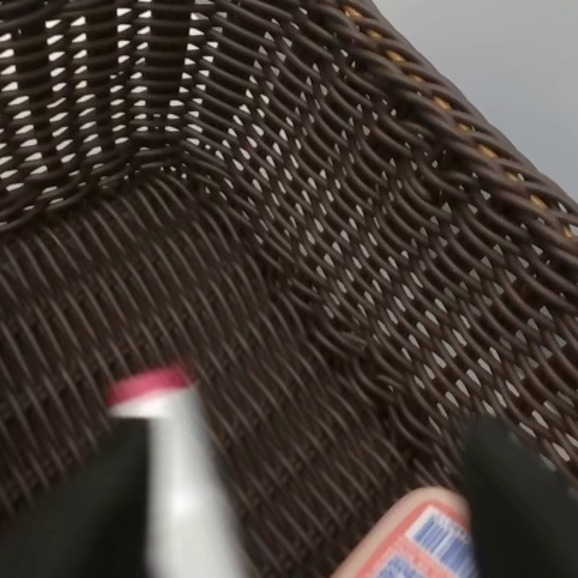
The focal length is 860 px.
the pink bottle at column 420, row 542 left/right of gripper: right
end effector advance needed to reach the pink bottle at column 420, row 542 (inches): 3.9
